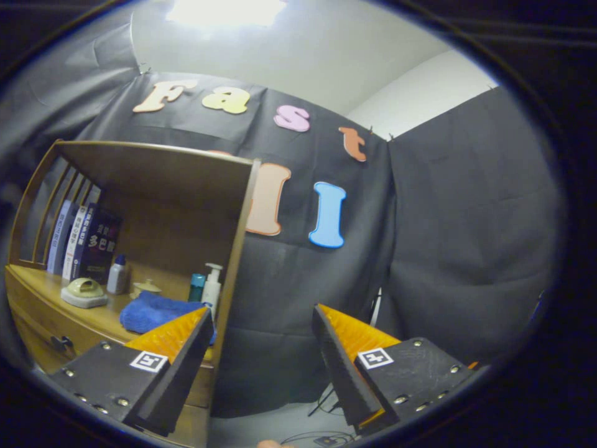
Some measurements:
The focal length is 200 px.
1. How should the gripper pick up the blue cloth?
Pinch a raised fold gently and lift it slowly so it doesn't knock over the bottles nearby.
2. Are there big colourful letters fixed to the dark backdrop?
Yes, there are.
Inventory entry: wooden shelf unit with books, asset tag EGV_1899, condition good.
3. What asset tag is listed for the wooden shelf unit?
The asset tag listed for the wooden shelf unit is EGV_1899.
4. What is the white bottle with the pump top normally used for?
Dispensing liquid such as soap or lotion
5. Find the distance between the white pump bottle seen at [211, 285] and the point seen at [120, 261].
27.8 cm
